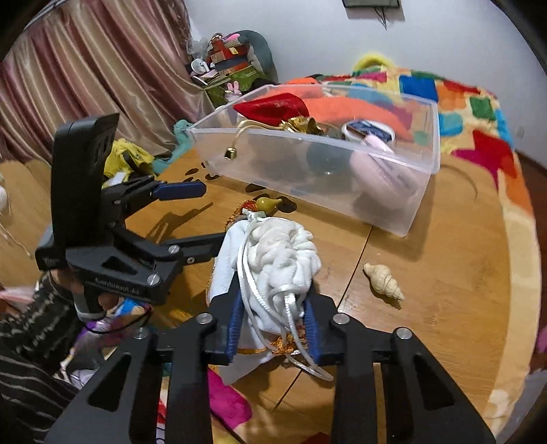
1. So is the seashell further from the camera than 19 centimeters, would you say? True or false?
False
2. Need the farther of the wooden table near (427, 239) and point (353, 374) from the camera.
wooden table near (427, 239)
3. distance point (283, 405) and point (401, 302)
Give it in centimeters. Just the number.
10.7
